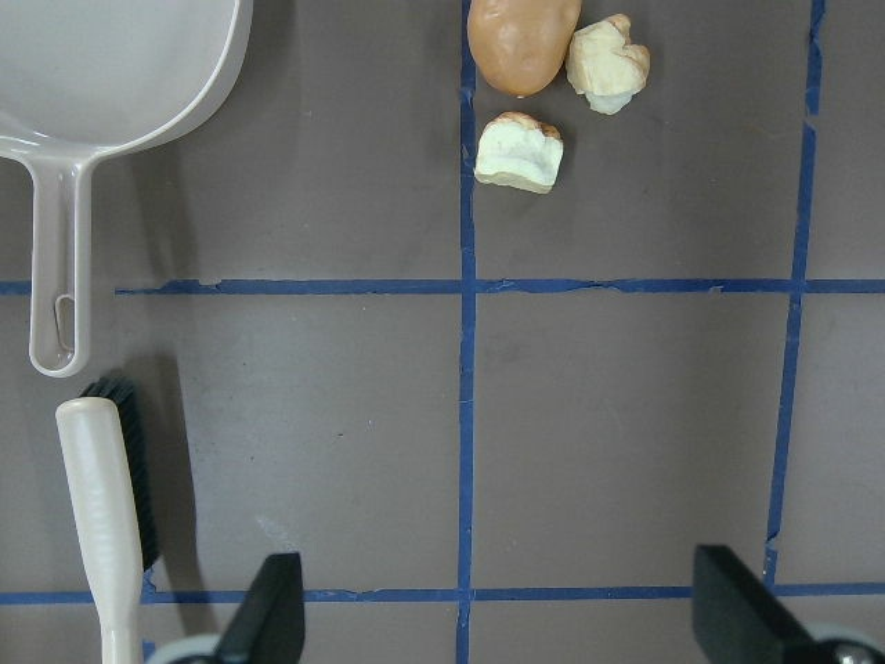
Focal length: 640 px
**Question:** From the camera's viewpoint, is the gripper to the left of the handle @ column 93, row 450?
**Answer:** no

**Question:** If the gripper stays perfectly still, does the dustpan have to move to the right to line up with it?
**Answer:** yes

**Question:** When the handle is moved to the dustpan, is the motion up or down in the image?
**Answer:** up

